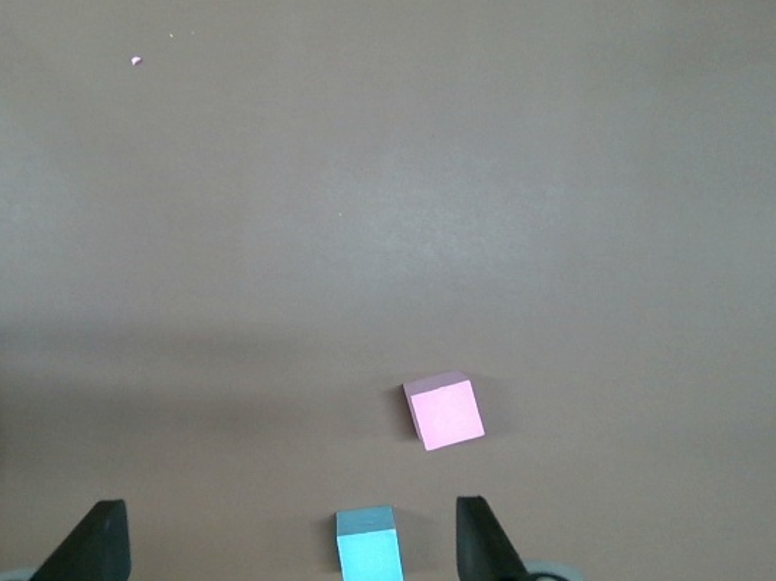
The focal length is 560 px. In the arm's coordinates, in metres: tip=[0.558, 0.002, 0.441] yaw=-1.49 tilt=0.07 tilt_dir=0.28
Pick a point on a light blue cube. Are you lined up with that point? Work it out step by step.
Light blue cube: pixel (366, 534)
Where the gripper would land: (322, 336)
Offset right in the image ≈ 0.044 m
Offset up in the image ≈ -0.199 m
Image right, in the arm's axes = (cos(yaw), sin(yaw)) = (cos(-1.49), sin(-1.49)) = (0.081, -0.997)
Image up, in the arm's axes = (-sin(yaw), cos(yaw)) = (0.997, 0.081)
Move = offset right × image right + offset up × image up = 0.044 × (0.081, -0.997) + (-0.199) × (0.997, 0.081) = (-0.195, -0.060) m
Goal = tip + move = (0.558, 0.002) + (-0.195, -0.060) = (0.363, -0.058) m
Length of the move = √((-0.195)² + (-0.060)²) = 0.204 m
Lined up (within 0.02 m)? 0.204 ≥ 0.02, so no
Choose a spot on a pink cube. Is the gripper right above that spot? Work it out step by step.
Pink cube: pixel (444, 404)
Where the gripper would land: (322, 336)
Offset right in the image ≈ 0.122 m
Offset up in the image ≈ -0.064 m
Image right, in the arm's axes = (cos(yaw), sin(yaw)) = (cos(-1.49), sin(-1.49)) = (0.081, -0.997)
Image up, in the arm's axes = (-sin(yaw), cos(yaw)) = (0.997, 0.081)
Move = offset right × image right + offset up × image up = 0.122 × (0.081, -0.997) + (-0.064) × (0.997, 0.081) = (-0.054, -0.127) m
Goal = tip + move = (0.558, 0.002) + (-0.054, -0.127) = (0.504, -0.125) m
Length of the move = √((-0.054)² + (-0.127)²) = 0.138 m
Lined up (within 0.02 m)? 0.138 ≥ 0.02, so no
